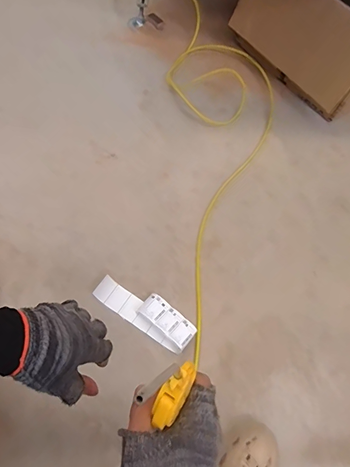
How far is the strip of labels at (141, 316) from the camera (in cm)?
84.2
